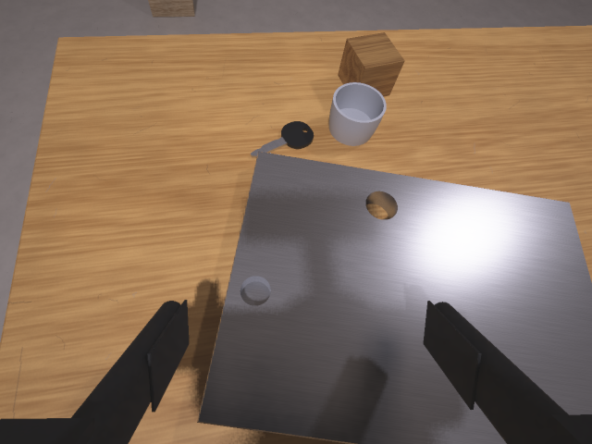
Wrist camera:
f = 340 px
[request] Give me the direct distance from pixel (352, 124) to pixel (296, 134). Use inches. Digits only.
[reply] 1.5
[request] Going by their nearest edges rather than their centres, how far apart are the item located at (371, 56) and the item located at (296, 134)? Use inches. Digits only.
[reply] 1.7
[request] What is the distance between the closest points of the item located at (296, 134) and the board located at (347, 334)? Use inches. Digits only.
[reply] 0.2
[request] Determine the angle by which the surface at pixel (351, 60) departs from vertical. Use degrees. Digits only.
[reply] 0
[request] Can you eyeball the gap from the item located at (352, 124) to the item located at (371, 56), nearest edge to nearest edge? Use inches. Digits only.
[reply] 0.3
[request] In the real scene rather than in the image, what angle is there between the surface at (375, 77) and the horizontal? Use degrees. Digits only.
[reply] 90
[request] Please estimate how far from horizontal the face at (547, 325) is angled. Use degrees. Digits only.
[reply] 0
